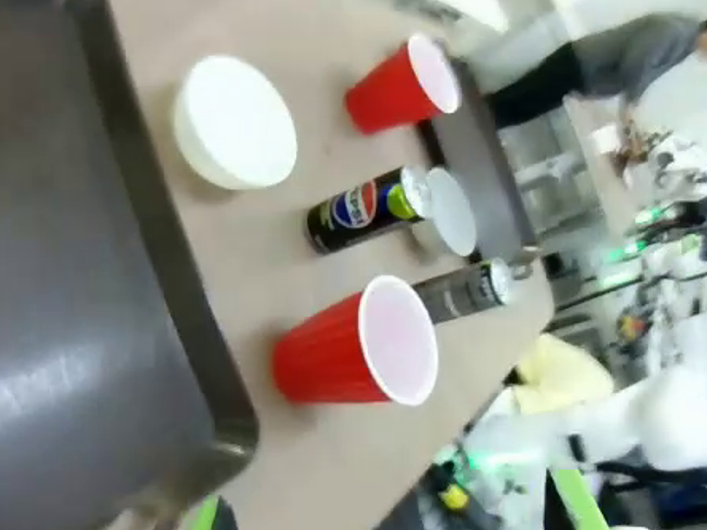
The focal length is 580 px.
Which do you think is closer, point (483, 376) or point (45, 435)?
point (45, 435)

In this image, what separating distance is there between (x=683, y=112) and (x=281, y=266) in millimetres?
4552

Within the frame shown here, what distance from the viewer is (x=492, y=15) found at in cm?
148.9

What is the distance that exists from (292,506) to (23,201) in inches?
11.58

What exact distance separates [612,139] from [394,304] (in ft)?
7.562

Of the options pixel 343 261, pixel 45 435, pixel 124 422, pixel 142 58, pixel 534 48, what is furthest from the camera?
pixel 534 48

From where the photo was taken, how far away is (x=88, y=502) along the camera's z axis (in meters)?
0.293

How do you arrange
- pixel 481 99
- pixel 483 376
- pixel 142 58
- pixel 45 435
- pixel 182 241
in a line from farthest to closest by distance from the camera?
pixel 481 99 > pixel 483 376 > pixel 142 58 > pixel 182 241 > pixel 45 435

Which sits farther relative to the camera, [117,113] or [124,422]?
[117,113]

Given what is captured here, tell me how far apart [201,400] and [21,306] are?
0.142 metres

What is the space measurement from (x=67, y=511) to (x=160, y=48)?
1.196ft

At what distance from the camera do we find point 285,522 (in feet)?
1.341

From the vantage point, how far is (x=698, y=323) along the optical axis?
235.8cm

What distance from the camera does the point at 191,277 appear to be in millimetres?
382

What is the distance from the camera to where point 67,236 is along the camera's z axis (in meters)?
0.336

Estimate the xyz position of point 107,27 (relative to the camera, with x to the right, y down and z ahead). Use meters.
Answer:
(-0.183, -0.176, 0.379)

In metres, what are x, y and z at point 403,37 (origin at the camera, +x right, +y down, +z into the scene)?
(0.080, -0.369, 0.885)

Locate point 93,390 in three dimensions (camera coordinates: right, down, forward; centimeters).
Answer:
(-15.8, 7.5, 32.0)

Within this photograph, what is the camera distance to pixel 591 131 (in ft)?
7.367

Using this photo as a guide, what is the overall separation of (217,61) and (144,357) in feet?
0.766

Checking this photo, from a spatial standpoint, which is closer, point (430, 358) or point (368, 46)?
point (430, 358)

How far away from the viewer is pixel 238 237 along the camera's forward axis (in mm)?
465

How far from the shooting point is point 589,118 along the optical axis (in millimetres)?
2268
